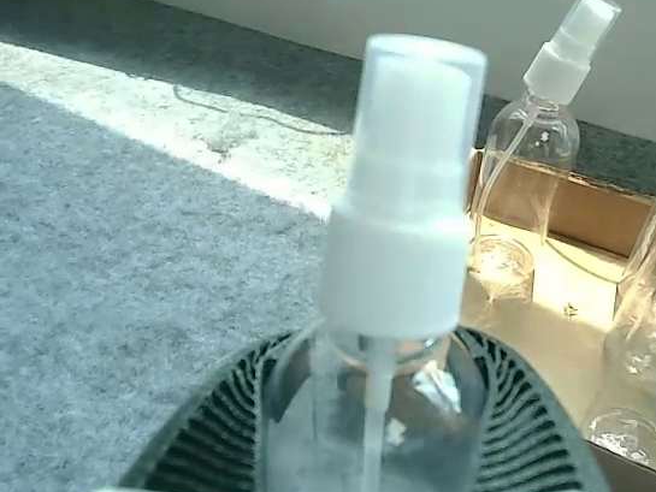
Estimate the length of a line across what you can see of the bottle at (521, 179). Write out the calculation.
Physical span ≈ 14.3 cm
Endpoints: (488, 291), (575, 1)
Span in pixels = √((575 - 488)² + (291 - 1)²) = 303 px
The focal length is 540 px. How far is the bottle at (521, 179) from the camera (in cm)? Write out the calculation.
Distance = focal length · physical span / span in pixels = 540 · 14.3 / 303 = 25.5 cm
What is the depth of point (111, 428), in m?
0.22
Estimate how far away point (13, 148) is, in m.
0.35
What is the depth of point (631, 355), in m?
0.25
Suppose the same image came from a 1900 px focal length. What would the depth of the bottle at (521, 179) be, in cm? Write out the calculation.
Distance = focal length · physical span / span in pixels = 1900 · 14.3 / 303 = 89.7 cm
